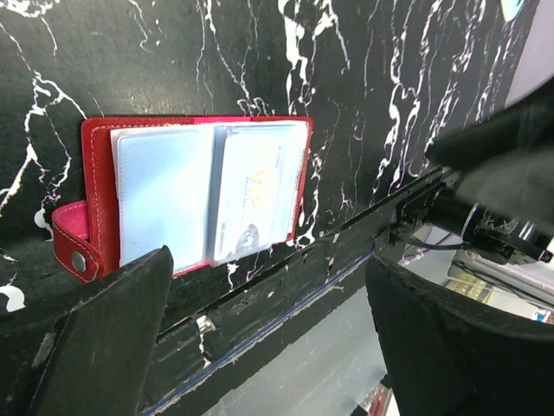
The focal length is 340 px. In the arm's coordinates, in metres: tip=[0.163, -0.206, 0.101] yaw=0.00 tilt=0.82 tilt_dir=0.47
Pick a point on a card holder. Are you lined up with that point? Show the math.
Card holder: pixel (75, 224)
Spot straight below the gripper: (180, 196)
Error right in the picture ≈ -0.054 m
Error up in the picture ≈ 0.000 m
Picture right, in the arm's axes = (cos(yaw), sin(yaw)) = (cos(0.00), sin(0.00)) = (1.000, 0.000)
Picture up, in the arm's axes = (-sin(yaw), cos(yaw)) = (0.000, 1.000)
Move = error right * picture right + error up * picture up = -0.054 * (1.000, 0.000) + 0.000 * (0.000, 1.000) = (-0.054, 0.000) m
Goal = tip + move = (0.163, -0.206) + (-0.054, 0.000) = (0.109, -0.206) m
Distance to move = sqrt((-0.054)^2 + 0.000^2) = 0.054 m
Lined up (within 0.02 m)? 0.054 >= 0.02, so no
